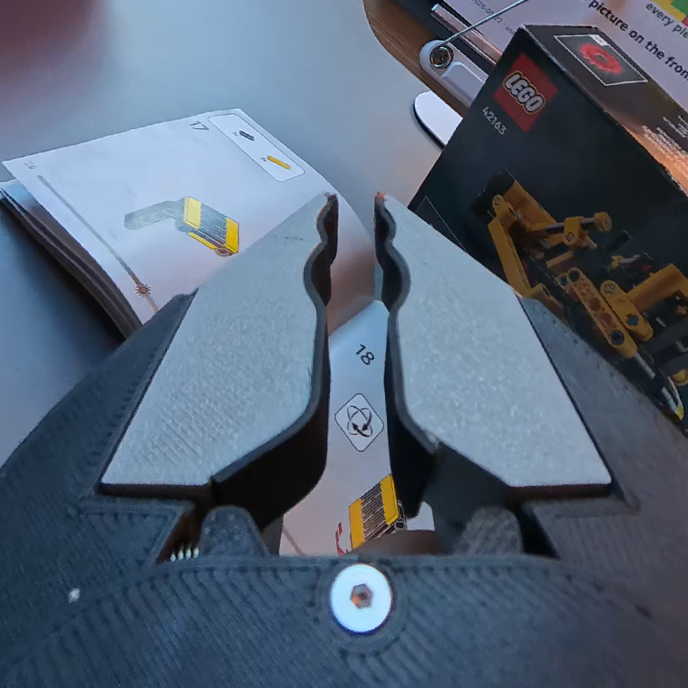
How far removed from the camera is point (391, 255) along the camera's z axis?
0.345 ft

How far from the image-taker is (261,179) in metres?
0.20

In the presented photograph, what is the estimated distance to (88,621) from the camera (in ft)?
0.18

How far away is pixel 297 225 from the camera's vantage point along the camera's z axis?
11.4 centimetres

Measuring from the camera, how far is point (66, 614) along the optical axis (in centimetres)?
5.5

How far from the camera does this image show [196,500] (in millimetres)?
68

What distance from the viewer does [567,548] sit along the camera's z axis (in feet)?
0.21

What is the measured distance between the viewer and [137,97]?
0.23 m
